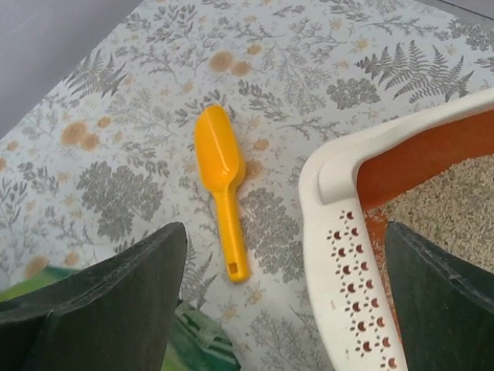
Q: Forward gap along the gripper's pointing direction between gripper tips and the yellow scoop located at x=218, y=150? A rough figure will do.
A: Estimated 11 in.
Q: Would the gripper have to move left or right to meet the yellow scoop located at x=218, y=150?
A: Hmm, left.
